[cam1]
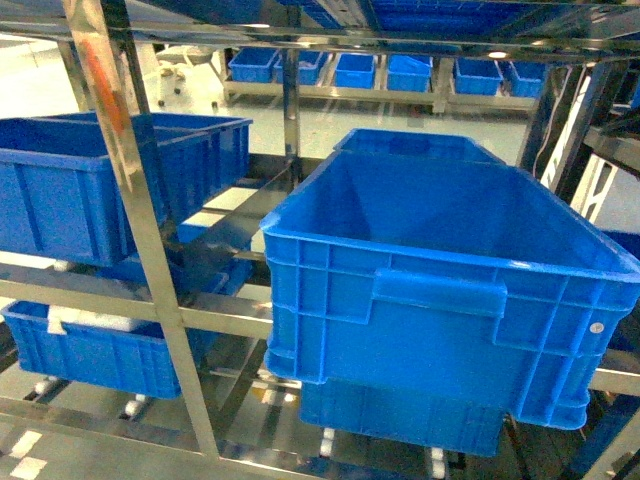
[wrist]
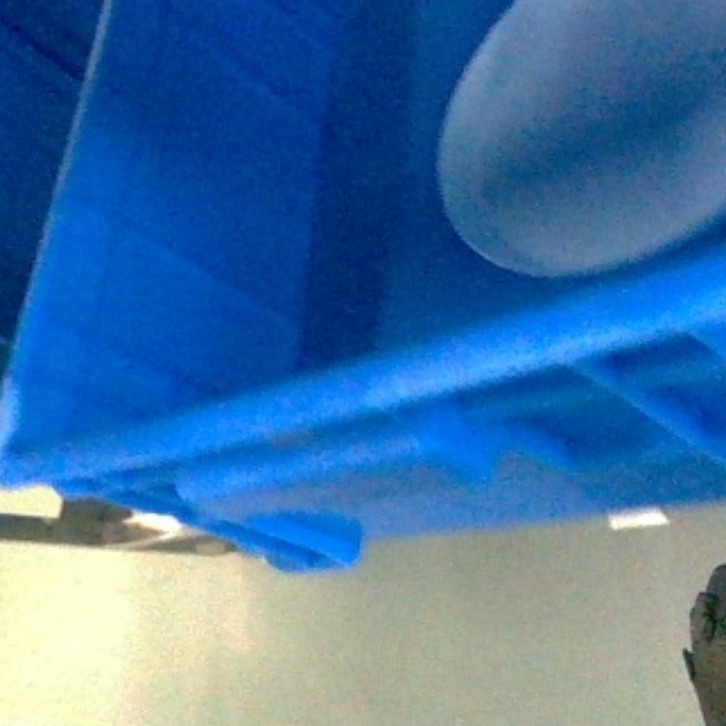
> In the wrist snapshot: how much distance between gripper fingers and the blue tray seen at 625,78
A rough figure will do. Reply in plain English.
The straight-line distance between the gripper tips and the blue tray seen at 625,78 is 39cm.
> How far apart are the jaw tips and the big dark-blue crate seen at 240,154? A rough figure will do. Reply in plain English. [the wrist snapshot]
From the end effector fingertips to the big dark-blue crate seen at 240,154 it is 43cm.
